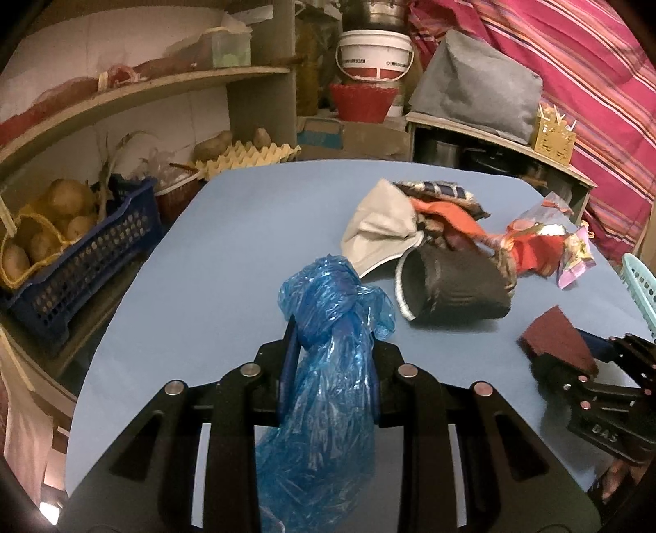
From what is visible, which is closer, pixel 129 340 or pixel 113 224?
pixel 129 340

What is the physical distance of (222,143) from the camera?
2.205ft

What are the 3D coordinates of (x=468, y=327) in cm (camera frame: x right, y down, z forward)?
(11.9, 5.6, 18.6)

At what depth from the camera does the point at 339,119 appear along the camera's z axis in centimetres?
69.0

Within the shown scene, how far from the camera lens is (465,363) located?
0.162 meters

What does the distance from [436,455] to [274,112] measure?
0.866 meters

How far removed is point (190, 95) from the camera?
1.853 feet

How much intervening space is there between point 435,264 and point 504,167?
87.7cm

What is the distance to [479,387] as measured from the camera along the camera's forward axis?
6.2 cm

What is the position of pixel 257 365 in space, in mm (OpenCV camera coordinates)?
(-24, 35, 77)

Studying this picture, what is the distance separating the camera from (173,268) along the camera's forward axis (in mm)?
246

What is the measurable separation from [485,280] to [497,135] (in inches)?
32.30

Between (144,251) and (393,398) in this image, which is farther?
(144,251)

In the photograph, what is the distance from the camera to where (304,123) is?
2.392ft

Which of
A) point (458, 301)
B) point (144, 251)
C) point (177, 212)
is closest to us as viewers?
point (458, 301)

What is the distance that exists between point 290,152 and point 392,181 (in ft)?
1.427

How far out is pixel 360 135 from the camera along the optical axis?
0.688 metres
